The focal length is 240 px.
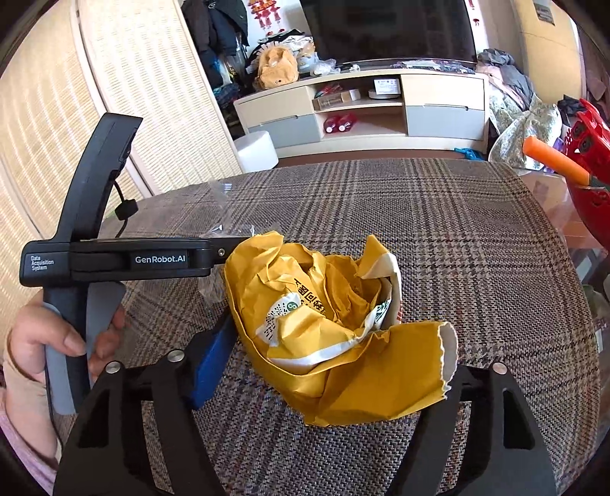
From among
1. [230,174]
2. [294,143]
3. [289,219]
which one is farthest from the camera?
[294,143]

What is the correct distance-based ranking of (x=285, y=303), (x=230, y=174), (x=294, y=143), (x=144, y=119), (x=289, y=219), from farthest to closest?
(x=294, y=143) > (x=230, y=174) > (x=144, y=119) > (x=289, y=219) > (x=285, y=303)

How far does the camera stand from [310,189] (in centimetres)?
28.4

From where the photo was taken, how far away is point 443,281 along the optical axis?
150 millimetres

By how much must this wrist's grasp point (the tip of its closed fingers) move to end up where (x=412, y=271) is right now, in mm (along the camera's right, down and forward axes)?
(80, -22, 35)

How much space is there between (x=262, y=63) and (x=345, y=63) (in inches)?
20.60

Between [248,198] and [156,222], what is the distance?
8.01 inches

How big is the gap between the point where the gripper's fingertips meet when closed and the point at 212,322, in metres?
0.096

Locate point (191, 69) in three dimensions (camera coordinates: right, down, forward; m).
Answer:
(-0.474, -0.764, 0.681)

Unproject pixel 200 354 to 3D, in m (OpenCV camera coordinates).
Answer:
(-0.038, 0.038, 0.074)

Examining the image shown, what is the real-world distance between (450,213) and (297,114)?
1.264m

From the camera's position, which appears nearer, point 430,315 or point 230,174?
point 430,315

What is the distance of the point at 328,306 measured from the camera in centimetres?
8.9

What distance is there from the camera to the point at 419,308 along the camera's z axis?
5.61 inches

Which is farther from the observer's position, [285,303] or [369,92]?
[369,92]

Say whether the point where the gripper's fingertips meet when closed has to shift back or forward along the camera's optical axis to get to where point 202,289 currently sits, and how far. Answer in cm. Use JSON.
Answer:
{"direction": "forward", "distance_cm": 8.1}

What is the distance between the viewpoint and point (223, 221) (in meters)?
0.288

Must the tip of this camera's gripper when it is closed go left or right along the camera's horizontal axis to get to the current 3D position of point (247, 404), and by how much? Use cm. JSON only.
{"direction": "left", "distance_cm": 3.8}

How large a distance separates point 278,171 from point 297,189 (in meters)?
0.075

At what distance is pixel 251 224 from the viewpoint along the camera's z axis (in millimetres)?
264

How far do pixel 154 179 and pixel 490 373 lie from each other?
0.917 m

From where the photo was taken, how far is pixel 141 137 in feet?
1.943

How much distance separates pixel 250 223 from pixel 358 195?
4.99 inches

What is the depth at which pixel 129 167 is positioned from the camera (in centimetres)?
58.8

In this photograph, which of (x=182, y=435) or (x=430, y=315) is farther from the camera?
(x=430, y=315)

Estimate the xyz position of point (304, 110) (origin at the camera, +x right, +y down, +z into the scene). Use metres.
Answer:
(-0.002, -0.802, 1.165)

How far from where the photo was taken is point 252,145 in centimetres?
110.1
